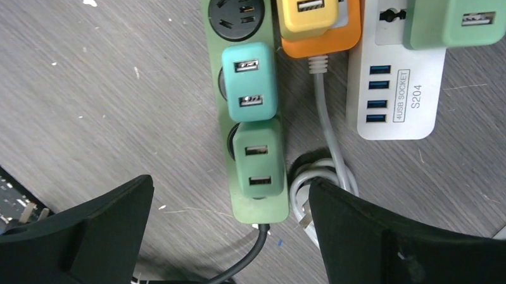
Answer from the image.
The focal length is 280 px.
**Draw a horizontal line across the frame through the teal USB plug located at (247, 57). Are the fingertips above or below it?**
below

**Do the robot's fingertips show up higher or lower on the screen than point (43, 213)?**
higher

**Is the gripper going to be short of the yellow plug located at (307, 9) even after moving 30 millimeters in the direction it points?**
yes

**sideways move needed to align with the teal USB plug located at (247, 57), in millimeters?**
10 millimeters right

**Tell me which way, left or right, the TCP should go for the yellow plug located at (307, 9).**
right

